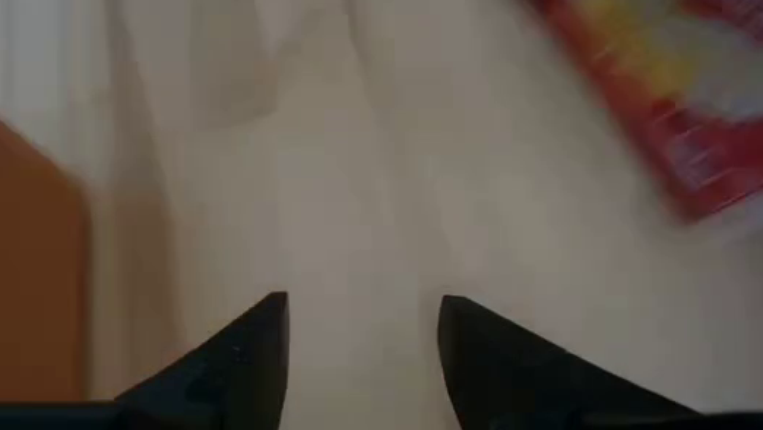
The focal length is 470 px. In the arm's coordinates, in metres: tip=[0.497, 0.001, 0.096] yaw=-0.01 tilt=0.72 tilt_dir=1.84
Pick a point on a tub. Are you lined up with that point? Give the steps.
Tub: pixel (19, 246)
Spot straight below the gripper: (407, 354)
Error right in the image ≈ -0.140 m
Error up in the image ≈ 0.039 m
Image right, in the arm's axes = (cos(yaw), sin(yaw)) = (cos(-0.01), sin(-0.01)) = (1.000, -0.010)
Image up, in the arm's axes = (-sin(yaw), cos(yaw)) = (0.010, 1.000)
Move = error right · image right + error up · image up = -0.140 · (1.000, -0.010) + 0.039 · (0.010, 1.000) = (-0.140, 0.040) m
New position = tip + move = (0.497, 0.001) + (-0.140, 0.040) = (0.357, 0.041) m
Distance to move = √((-0.140)² + 0.040²) = 0.146 m
Lined up (within 0.02 m)? 0.146 ≥ 0.02, so no
